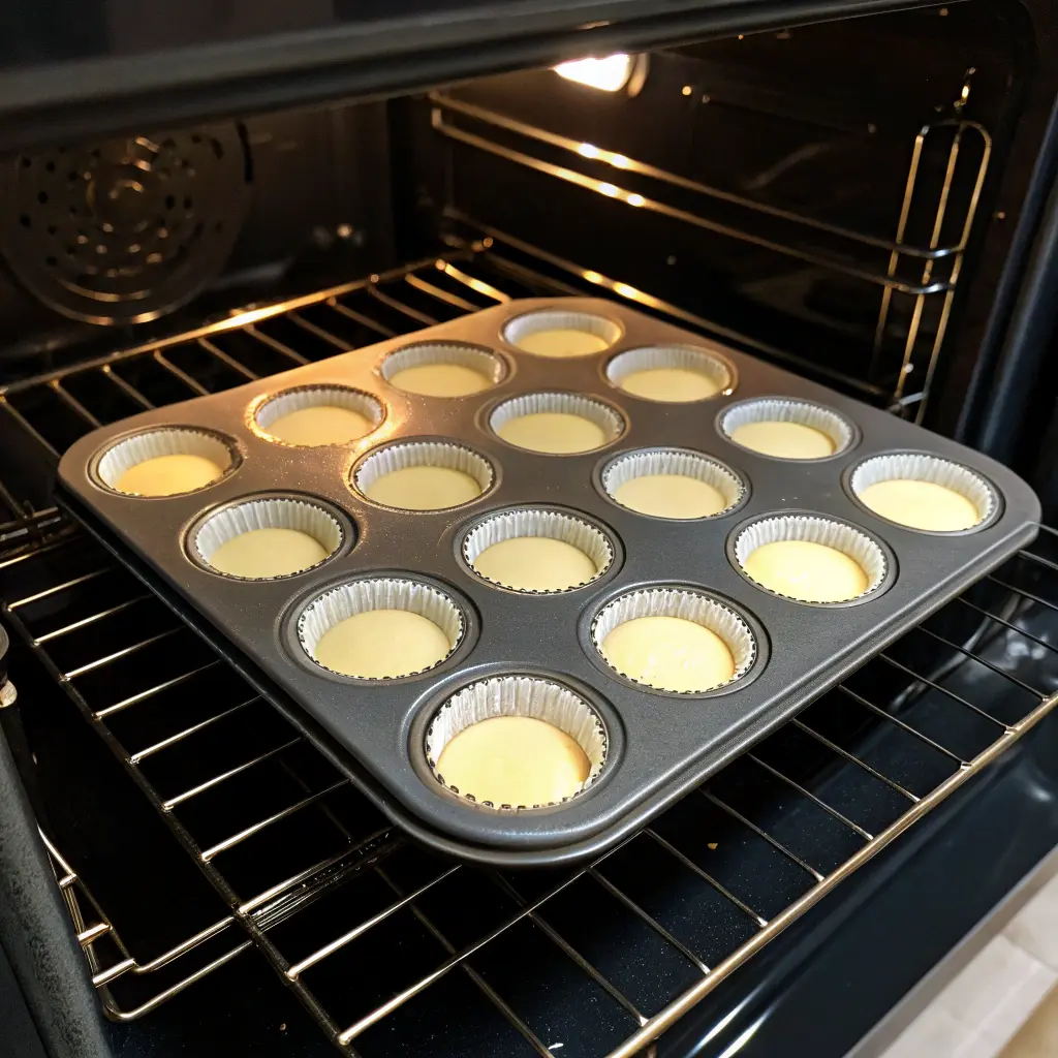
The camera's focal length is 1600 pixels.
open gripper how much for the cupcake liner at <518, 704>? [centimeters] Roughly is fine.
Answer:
roughly 7 centimeters
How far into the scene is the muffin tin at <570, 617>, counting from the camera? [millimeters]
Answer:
roughly 692 millimeters
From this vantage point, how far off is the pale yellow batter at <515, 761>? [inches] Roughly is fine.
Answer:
roughly 26 inches
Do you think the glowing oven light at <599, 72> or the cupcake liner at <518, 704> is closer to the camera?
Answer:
the cupcake liner
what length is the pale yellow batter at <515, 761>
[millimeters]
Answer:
roughly 63 millimeters
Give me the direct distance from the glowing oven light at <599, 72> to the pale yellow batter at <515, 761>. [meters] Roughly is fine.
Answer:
roughly 0.44 meters
